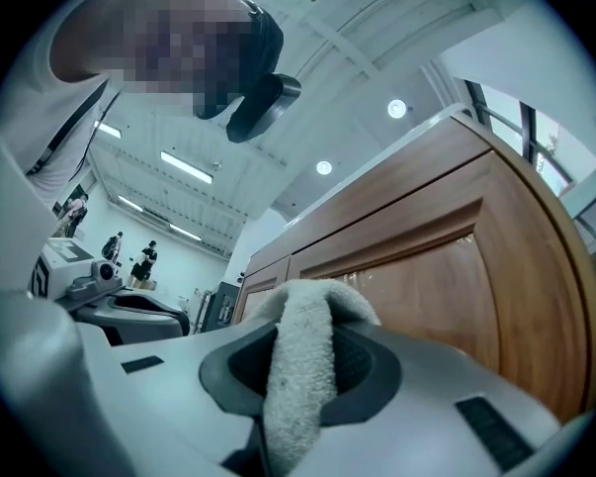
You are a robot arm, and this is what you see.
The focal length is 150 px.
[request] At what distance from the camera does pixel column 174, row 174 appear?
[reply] 3.02 m.
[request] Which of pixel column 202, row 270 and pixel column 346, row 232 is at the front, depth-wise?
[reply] Pixel column 346, row 232.
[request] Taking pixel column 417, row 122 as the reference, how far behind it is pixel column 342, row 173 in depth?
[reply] 2.34 m.
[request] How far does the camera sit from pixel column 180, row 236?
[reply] 5.30 m.
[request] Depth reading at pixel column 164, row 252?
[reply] 5.00 m.
